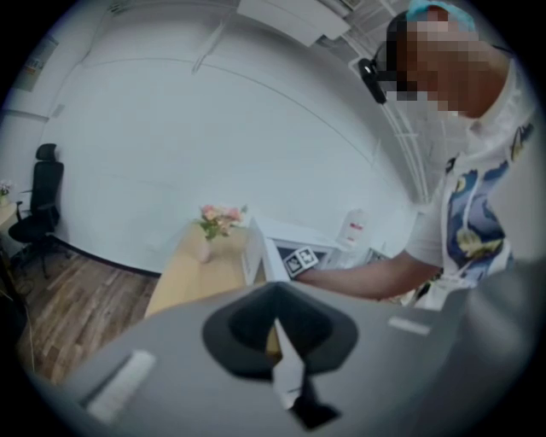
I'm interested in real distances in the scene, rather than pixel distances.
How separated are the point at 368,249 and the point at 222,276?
3126 millimetres

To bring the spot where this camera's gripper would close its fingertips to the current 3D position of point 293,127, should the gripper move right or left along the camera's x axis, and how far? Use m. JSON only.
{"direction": "right", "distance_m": 0.199}

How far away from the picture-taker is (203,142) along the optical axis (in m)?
0.893

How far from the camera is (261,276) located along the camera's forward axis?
1.103ft

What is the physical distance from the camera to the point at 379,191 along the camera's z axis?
210.4 cm

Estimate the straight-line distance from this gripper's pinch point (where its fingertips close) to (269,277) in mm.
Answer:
156

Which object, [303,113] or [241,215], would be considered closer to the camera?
[241,215]

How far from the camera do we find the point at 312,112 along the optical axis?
3.938ft

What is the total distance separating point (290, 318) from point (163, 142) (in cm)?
131.1

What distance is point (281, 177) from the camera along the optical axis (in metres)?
1.265

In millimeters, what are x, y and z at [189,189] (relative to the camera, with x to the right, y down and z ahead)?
(-702, -234, 952)

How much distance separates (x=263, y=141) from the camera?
43.01 inches

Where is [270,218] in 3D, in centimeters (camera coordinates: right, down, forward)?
(-3.2, 0.2, 134.8)

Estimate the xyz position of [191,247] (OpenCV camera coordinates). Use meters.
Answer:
(-0.440, 0.161, 0.611)

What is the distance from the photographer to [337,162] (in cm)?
151.5

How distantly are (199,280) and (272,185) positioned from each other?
3.384 feet

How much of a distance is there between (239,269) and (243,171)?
0.847 meters

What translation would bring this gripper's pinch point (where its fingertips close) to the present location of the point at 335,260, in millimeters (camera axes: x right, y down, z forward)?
(277, 145, 435)

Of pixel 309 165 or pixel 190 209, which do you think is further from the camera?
pixel 309 165

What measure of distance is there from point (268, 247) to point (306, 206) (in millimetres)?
1244

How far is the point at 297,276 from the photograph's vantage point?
40.6cm

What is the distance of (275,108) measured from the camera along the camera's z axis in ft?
3.418

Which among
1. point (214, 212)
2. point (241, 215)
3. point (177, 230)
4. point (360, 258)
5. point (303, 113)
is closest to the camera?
point (214, 212)

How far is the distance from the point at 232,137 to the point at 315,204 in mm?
1159

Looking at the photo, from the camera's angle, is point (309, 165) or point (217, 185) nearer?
point (217, 185)

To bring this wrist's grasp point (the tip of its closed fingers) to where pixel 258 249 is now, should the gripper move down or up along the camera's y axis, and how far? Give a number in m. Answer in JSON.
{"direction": "down", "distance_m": 0.055}

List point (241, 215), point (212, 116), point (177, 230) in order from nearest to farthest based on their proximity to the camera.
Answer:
point (241, 215) < point (212, 116) < point (177, 230)
